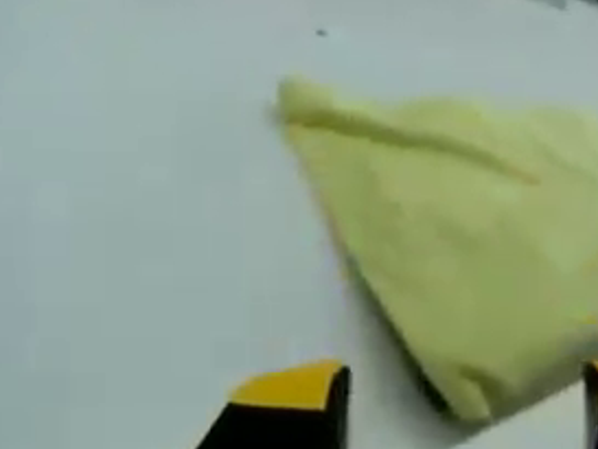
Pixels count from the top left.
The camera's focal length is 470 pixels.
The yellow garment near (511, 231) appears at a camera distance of 9 in.
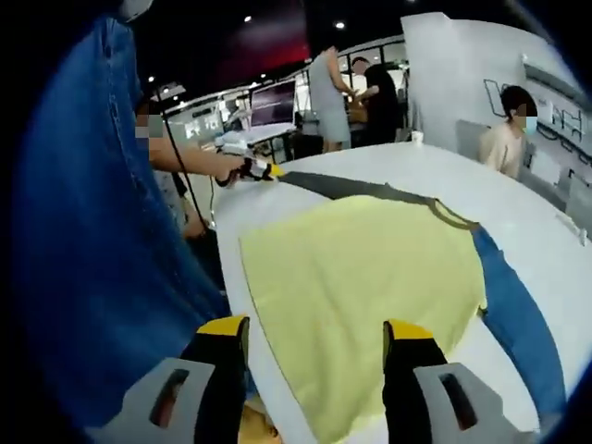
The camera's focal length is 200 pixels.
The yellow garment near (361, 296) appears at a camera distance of 9 in.
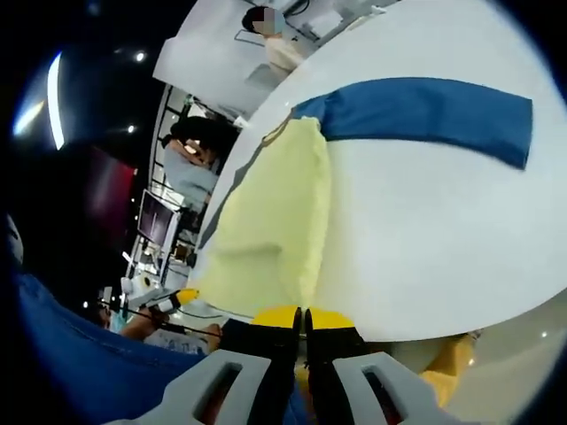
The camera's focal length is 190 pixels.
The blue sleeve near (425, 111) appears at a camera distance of 5 in.
